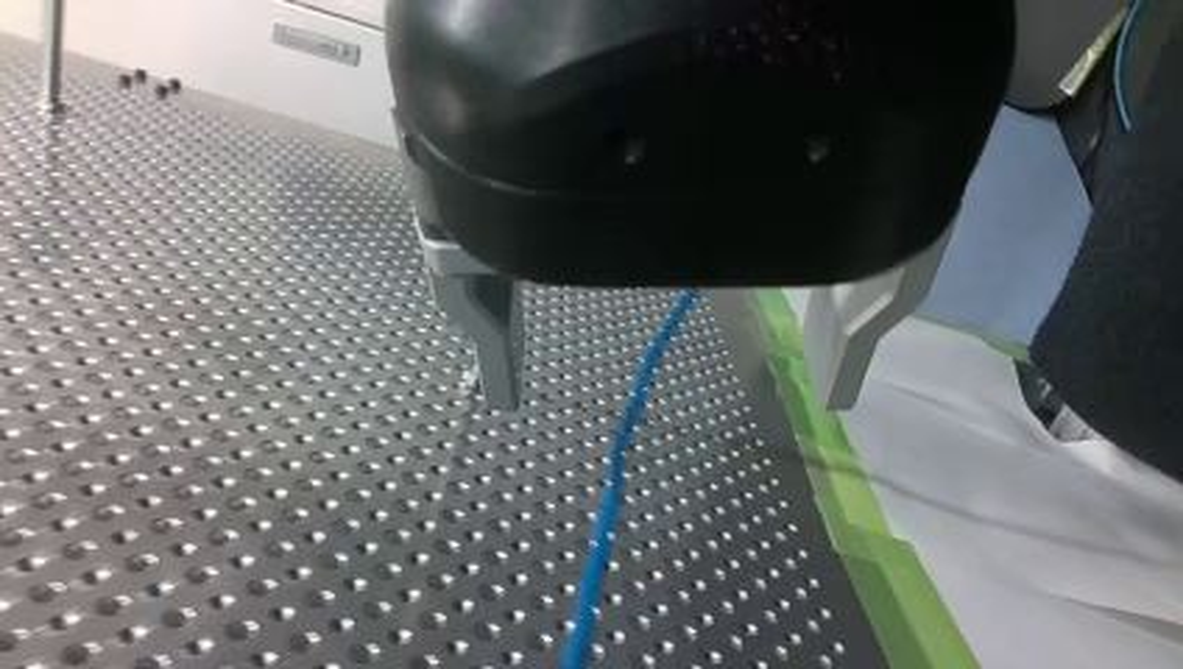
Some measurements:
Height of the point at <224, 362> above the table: 0 inches
